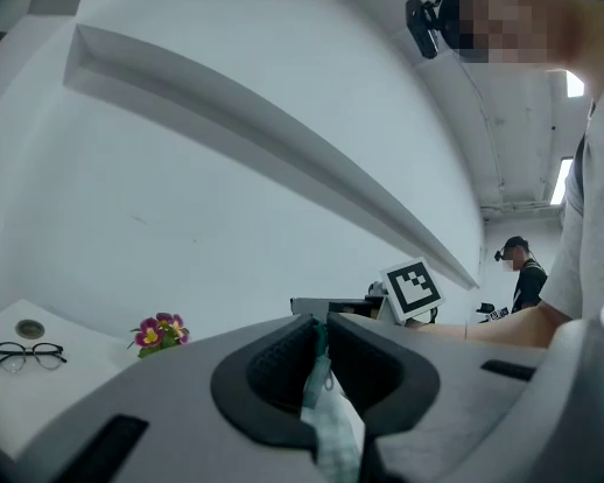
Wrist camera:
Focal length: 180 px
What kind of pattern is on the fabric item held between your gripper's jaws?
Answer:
A checked pattern
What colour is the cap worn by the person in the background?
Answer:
Black
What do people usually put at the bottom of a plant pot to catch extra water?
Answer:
A saucer
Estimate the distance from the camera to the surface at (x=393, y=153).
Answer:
751 mm
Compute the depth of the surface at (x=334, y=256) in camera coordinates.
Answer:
767 mm
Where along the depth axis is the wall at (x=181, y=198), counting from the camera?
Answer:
474 mm
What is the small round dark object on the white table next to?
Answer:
It is next to the pair of glasses.
